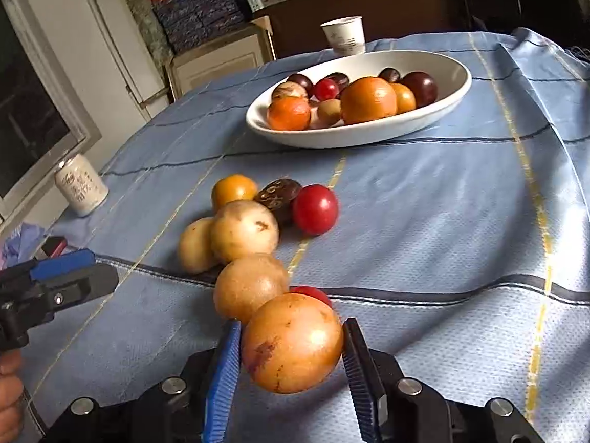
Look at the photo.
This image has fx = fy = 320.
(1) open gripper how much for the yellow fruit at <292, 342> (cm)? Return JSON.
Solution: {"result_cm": 4.0}
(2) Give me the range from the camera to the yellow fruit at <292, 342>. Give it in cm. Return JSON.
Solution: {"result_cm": 10.5}
